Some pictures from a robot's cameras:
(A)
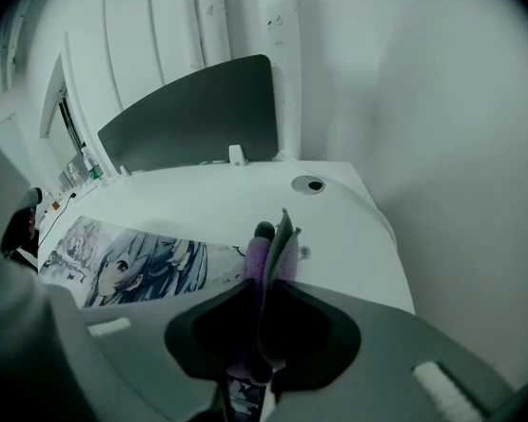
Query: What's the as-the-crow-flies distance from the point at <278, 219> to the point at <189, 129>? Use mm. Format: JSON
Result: {"result_mm": 353}
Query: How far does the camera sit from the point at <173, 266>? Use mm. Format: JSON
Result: {"result_mm": 173}
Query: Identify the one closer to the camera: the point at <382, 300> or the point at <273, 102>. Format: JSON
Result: {"result": "point at <382, 300>"}
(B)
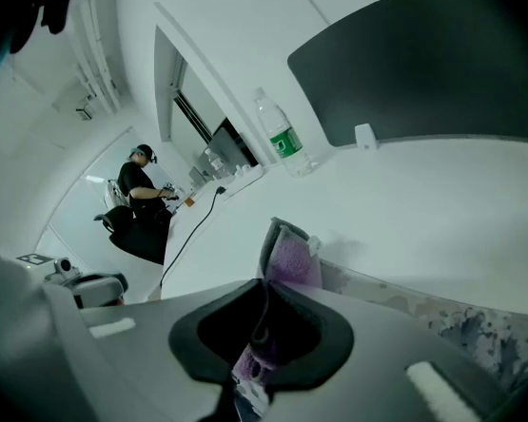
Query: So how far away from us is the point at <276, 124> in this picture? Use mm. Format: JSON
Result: {"result_mm": 281}
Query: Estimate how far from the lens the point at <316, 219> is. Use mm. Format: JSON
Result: {"result_mm": 215}
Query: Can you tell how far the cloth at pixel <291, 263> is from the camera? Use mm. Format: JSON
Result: {"result_mm": 109}
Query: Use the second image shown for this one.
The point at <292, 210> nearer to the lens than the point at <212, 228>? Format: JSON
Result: {"result": true}
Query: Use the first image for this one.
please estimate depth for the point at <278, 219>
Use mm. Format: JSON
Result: {"result_mm": 216}
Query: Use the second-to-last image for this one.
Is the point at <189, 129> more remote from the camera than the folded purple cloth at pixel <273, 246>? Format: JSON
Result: {"result": true}
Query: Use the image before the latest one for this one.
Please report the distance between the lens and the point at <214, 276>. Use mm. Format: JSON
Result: {"result_mm": 159}
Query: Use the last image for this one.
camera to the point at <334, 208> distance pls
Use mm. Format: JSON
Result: {"result_mm": 209}
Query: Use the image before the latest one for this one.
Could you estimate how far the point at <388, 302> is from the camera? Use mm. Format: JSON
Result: {"result_mm": 105}
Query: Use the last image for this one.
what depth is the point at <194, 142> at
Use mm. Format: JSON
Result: {"result_mm": 1556}
